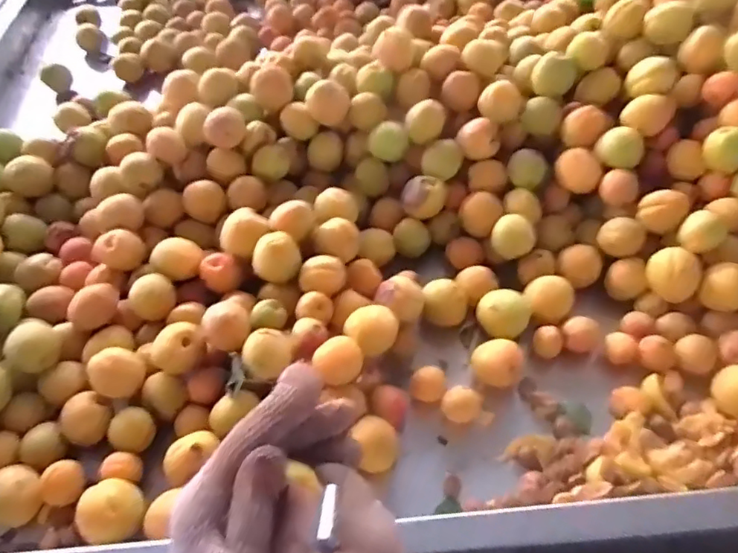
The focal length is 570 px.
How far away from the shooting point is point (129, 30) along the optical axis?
900 mm

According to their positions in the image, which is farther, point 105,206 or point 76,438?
point 105,206

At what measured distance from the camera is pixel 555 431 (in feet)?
1.620

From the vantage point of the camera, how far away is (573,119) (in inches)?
23.80

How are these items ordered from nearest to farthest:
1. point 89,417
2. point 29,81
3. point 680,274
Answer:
point 89,417 → point 680,274 → point 29,81

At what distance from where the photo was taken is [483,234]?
1.994 ft

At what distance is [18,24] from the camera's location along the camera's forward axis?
92.6 cm

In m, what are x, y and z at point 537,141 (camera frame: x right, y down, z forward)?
(0.197, -0.158, 0.658)

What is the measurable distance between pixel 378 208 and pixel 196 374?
0.263 m

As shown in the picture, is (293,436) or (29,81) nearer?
(293,436)

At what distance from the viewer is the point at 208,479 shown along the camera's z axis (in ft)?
0.969

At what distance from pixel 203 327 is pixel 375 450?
185 millimetres

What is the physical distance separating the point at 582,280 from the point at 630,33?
284 mm

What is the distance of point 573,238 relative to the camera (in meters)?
0.613

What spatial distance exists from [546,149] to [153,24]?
63.5 cm

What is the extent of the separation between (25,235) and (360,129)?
0.391 meters

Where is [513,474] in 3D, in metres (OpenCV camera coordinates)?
(0.123, 0.168, 0.474)

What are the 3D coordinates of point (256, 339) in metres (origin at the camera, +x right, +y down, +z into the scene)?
(-0.096, 0.054, 0.486)

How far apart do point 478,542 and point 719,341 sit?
0.308m

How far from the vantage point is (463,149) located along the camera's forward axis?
24.34 inches

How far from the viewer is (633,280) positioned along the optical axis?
56.6 centimetres

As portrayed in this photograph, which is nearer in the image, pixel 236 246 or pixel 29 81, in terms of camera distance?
pixel 236 246

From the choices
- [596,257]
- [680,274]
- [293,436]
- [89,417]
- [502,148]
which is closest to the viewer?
[293,436]
